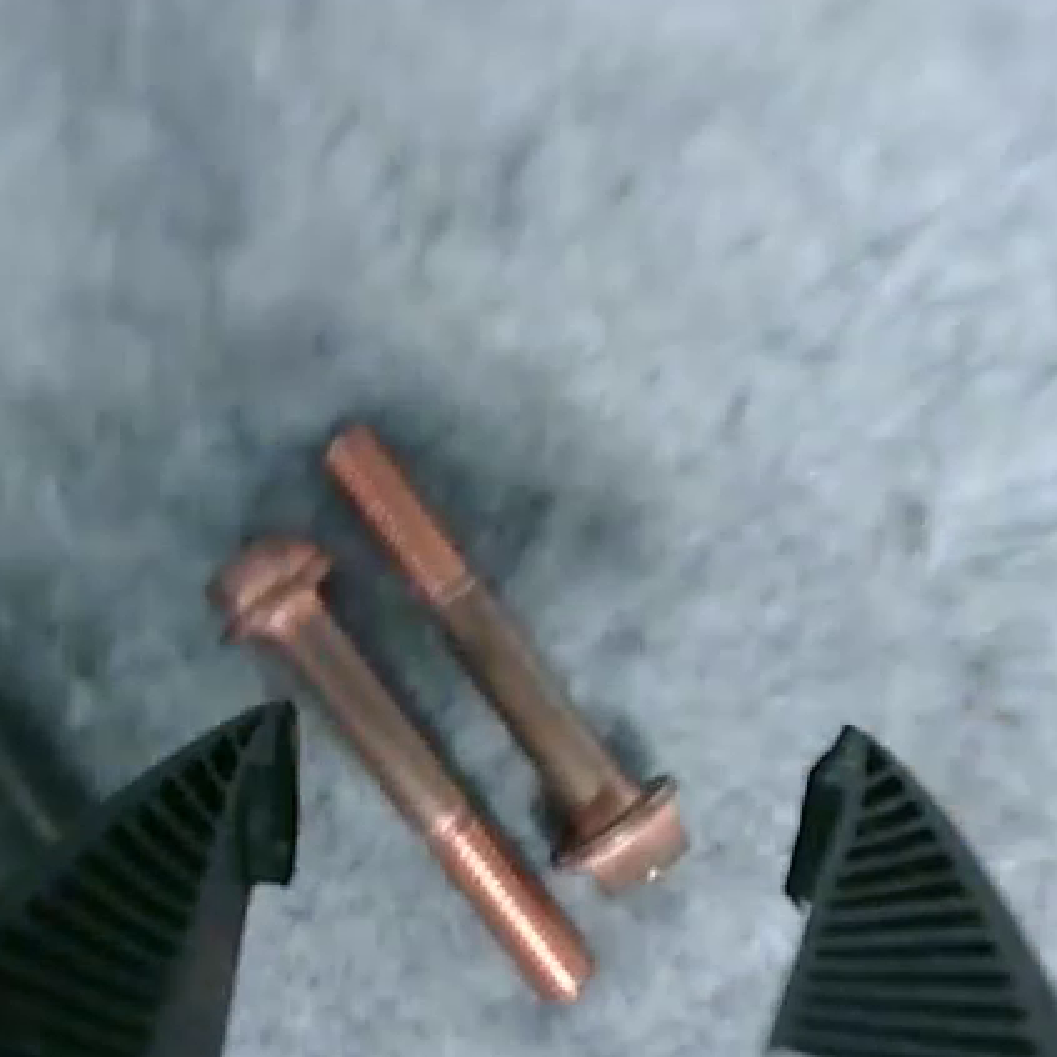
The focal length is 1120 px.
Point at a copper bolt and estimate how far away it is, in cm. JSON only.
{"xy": [263, 588], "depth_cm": 15.4}
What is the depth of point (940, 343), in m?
0.182
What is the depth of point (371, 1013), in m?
0.152
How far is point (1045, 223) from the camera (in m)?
0.188
